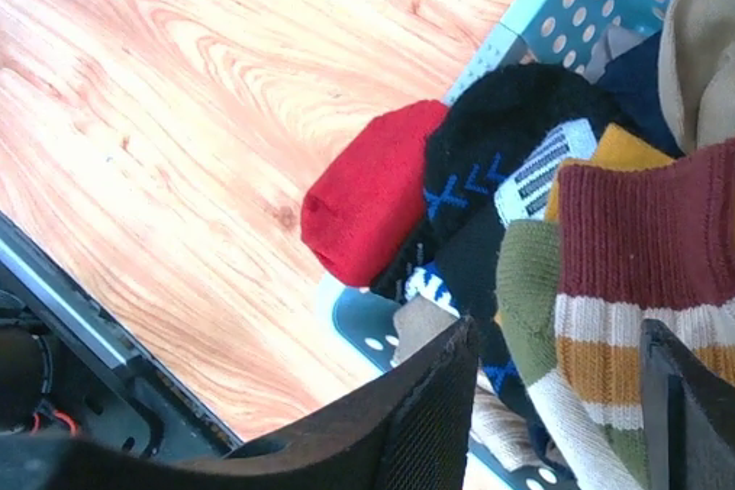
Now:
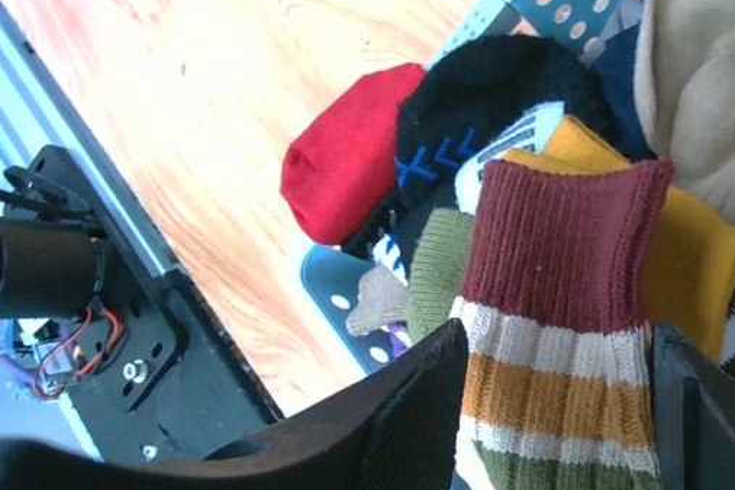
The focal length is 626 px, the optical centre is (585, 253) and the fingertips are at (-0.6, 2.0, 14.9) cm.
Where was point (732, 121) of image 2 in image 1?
out of view
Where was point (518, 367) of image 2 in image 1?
[633, 349]
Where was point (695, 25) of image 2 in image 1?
[708, 35]
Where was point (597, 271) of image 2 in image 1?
[685, 252]
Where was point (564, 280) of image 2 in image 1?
[655, 265]
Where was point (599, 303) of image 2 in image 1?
[696, 280]
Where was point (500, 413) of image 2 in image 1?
[627, 393]
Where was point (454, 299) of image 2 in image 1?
[556, 297]
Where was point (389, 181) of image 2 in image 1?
[417, 215]
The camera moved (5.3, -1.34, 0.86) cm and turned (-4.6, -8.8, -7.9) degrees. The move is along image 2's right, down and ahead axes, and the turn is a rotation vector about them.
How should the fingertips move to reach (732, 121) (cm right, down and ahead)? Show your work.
In image 1: out of view, so can't triangulate
Depth by eye ≈ 19.2 cm
Right of the camera = (x - centre x) * depth / focal length = (732 - 585) * 19.2 / 626 = 4.5 cm
Down from the camera = (y - centre y) * depth / focal length = (121 - 253) * 19.2 / 626 = -4.0 cm
Offset = (right, down, depth) - fingertips = (4.5, -4.0, 19.2) - (-0.6, 2.0, 14.9) = (5.1, -6.0, 4.3) cm
Between the fingers? no
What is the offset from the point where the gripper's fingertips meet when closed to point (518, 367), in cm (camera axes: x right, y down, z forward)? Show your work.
In image 1: (633, 349)
Lens distortion: small
Corrected for the turn = (633, 349) rotated by (4.6, 8.8, 7.9) degrees = (720, 312)
Disparity in x = 720 - 518 = 202 px
Pixels from centre = 720 - 585 = 135 px
Depth = (focal length * move right - pixels from centre * move ahead) / disparity = (626 * 5.3 - 135 * 0.86) / 202 = (3317.8 - 116.1) / 202 = 3201.7 / 202 = 15.8 cm
Right of the camera = (x - centre x) * depth / focal length = (518 - 585) * 15.8 / 626 = -1.7 cm
Down from the camera = (y - centre y) * depth / focal length = (367 - 253) * 15.8 / 626 = 2.9 cm
Offset = (right, down, depth) - fingertips = (-1.7, 2.9, 15.8) - (-0.6, 2.0, 14.9) = (-1.1, 0.9, 0.9) cm
Between the fingers? maybe
